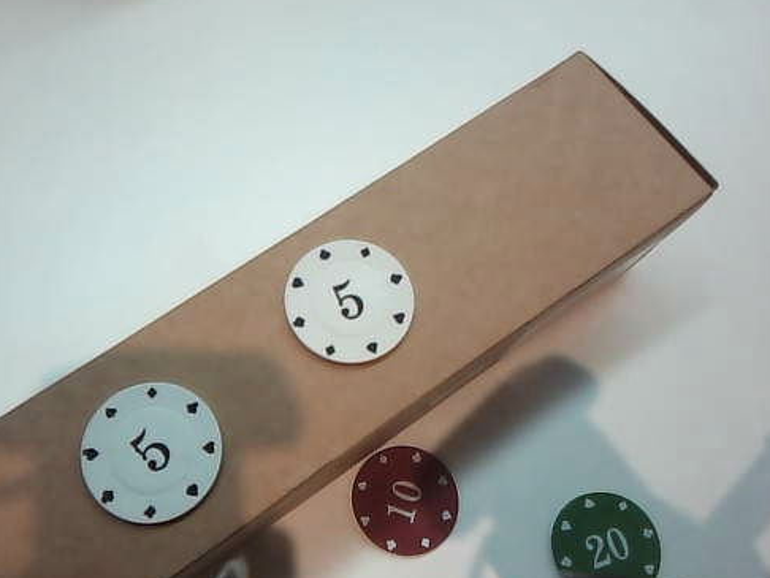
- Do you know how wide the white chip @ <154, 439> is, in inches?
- Close to 1.5 inches.
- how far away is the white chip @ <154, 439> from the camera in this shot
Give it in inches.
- 7.8 inches.
